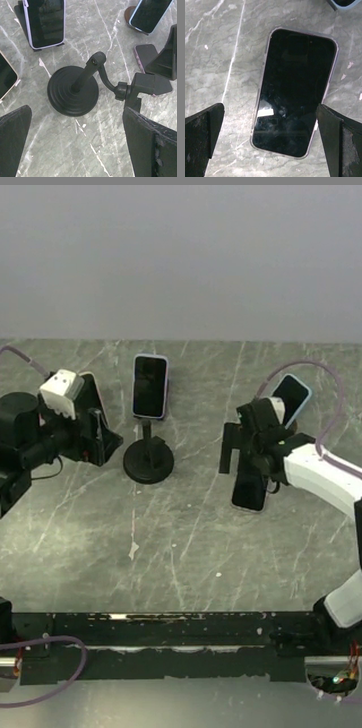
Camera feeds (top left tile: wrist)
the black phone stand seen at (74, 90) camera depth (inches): 13
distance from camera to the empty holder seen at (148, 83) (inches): 8
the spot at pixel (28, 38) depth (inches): 13
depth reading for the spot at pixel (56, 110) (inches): 13
